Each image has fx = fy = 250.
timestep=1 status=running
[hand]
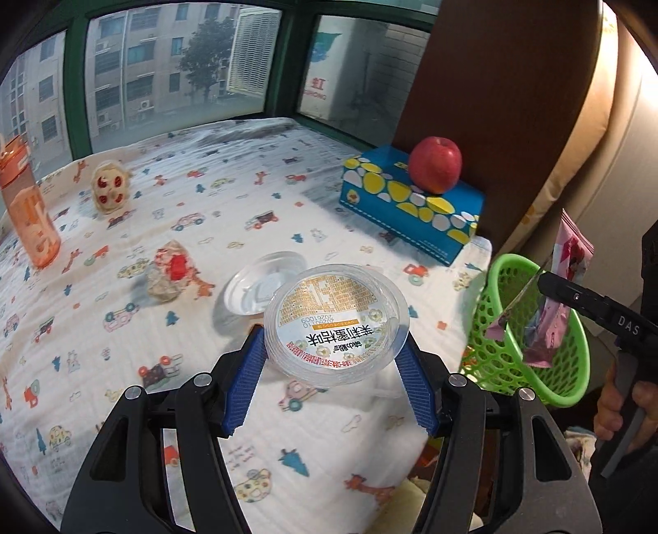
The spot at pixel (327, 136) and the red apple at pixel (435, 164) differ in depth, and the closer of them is the red apple at pixel (435, 164).
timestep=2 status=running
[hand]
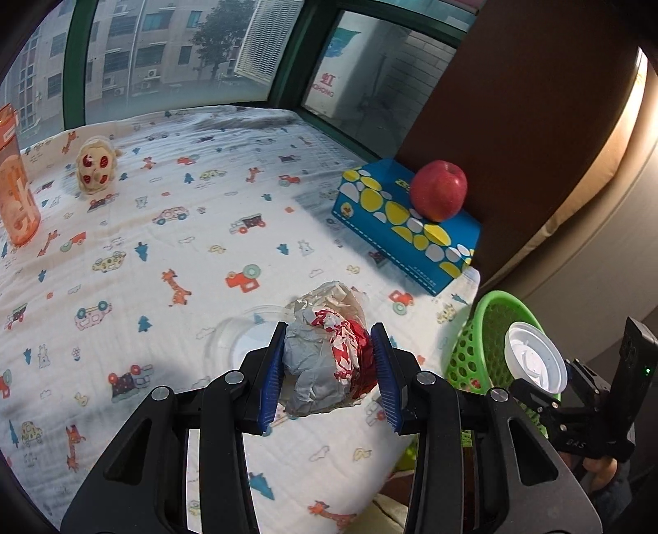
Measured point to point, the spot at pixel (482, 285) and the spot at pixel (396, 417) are 49.6 cm apart.
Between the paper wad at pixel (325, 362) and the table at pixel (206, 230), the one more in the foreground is the paper wad.
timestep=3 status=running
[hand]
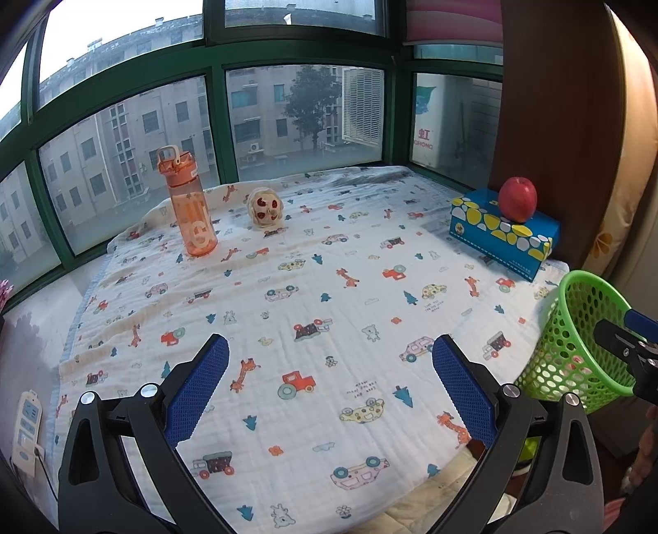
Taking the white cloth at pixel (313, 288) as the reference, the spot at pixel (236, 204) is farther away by 27.1 cm.
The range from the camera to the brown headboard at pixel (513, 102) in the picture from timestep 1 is 27.9 cm.
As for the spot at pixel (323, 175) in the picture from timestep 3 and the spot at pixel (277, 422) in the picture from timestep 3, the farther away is the spot at pixel (323, 175) in the picture from timestep 3.
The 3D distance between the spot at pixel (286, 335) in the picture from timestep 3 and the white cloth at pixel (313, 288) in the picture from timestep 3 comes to 9.8 cm.
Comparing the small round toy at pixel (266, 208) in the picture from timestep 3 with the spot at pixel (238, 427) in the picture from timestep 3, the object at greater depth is the small round toy at pixel (266, 208) in the picture from timestep 3.
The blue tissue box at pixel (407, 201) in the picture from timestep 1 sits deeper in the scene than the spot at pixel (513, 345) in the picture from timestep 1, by 12.8 cm.
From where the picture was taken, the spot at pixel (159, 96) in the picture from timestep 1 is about 41.0 cm away.
